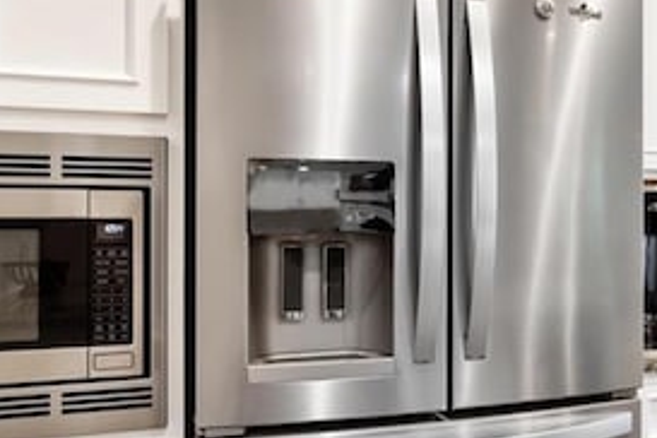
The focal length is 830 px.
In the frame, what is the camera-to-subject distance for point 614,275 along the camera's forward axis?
169 cm

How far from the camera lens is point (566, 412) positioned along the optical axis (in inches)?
66.2

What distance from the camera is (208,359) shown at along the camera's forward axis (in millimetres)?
1500

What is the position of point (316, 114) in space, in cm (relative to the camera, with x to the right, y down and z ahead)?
(-2, -19, 152)

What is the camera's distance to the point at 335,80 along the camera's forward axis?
153 centimetres

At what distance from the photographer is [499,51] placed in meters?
1.61

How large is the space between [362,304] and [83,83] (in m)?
0.65

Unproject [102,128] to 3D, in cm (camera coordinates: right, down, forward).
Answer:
(-40, -16, 156)

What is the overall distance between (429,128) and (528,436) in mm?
632

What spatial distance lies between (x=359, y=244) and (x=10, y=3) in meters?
0.74

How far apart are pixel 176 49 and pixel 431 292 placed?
65cm

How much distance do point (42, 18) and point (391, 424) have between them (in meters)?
0.97

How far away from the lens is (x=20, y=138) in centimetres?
152

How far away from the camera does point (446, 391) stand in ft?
5.20

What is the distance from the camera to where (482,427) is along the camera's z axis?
1604 mm

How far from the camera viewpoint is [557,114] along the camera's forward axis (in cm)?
165

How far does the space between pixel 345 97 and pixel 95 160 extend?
1.52ft

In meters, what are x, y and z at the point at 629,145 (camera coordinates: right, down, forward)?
(0.64, -0.16, 1.72)
